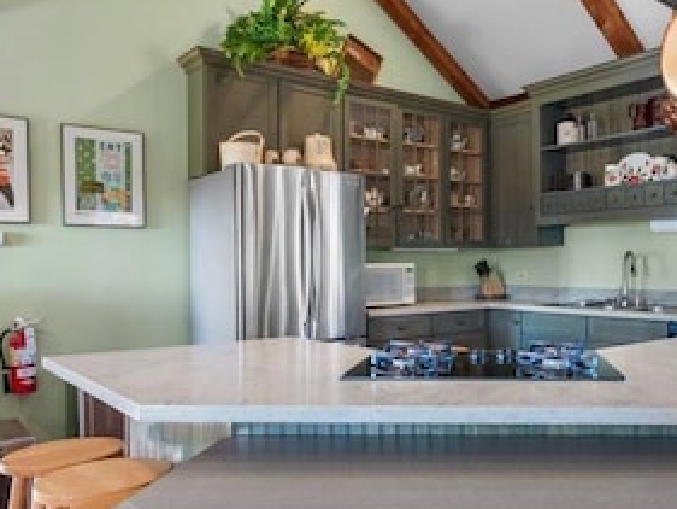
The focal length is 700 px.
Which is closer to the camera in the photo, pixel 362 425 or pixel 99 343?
pixel 362 425

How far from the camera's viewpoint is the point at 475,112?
18.0ft

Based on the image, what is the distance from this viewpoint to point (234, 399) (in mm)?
1663

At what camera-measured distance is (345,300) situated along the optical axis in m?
4.33

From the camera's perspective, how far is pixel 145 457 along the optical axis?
7.58 ft

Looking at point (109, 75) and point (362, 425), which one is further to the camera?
point (109, 75)

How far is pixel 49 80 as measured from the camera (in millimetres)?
4166

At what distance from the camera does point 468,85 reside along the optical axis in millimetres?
5561

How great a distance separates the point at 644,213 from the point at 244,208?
8.02 ft

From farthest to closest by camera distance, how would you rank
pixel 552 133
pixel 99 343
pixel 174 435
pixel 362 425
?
pixel 552 133
pixel 99 343
pixel 174 435
pixel 362 425

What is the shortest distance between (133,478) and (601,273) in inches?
151

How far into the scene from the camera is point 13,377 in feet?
12.9

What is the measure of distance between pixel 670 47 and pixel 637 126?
2786 mm

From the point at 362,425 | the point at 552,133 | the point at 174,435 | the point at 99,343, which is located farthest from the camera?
the point at 552,133

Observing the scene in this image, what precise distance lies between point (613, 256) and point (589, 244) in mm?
241

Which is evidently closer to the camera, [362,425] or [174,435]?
[362,425]

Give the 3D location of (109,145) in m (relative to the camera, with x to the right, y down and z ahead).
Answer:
(-1.23, -0.61, 4.31)

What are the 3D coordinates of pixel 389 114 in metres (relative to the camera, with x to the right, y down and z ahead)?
(0.40, -1.01, 5.11)

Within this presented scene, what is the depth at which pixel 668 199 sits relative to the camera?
4.05 meters

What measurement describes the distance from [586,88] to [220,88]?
238 cm

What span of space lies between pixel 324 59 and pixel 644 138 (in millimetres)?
2158

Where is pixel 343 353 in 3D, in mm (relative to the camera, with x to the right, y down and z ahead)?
(34, 325, 2353)

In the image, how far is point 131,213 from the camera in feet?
14.4
